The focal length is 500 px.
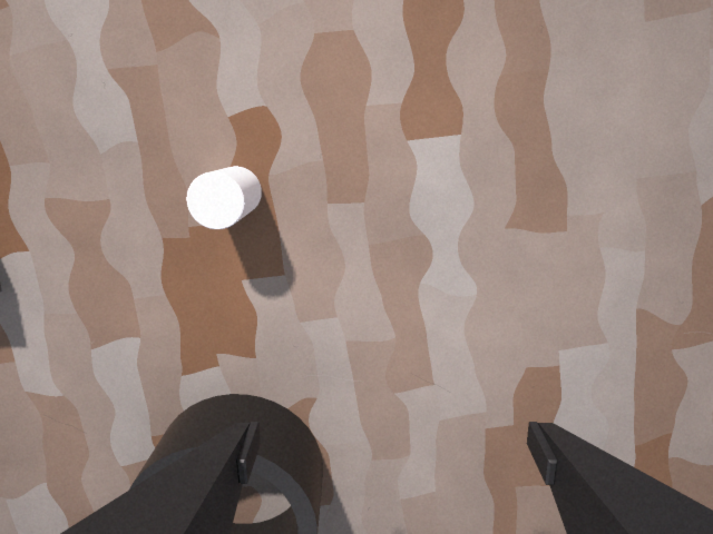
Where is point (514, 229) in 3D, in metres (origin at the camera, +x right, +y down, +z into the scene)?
(0.080, -0.019, 0.254)

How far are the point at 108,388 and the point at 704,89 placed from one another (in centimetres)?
33.8

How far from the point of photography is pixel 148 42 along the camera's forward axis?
0.231m

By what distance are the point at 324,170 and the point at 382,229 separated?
0.041 meters

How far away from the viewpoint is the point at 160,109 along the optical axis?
238mm

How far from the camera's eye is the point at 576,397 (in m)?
0.277

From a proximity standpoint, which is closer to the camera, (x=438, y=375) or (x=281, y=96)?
(x=281, y=96)

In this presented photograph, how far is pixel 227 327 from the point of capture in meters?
0.266

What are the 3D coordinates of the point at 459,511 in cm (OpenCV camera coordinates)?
(6.1, 14.4, 29.6)

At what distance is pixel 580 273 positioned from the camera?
259 millimetres

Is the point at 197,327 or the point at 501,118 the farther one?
the point at 197,327

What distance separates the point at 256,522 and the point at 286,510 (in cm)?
2.0

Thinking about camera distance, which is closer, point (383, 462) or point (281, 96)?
point (281, 96)

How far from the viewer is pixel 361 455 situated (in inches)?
11.26

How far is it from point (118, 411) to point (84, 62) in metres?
0.180

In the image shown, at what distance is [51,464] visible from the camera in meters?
0.286

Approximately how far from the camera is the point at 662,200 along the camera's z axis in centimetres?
25.0
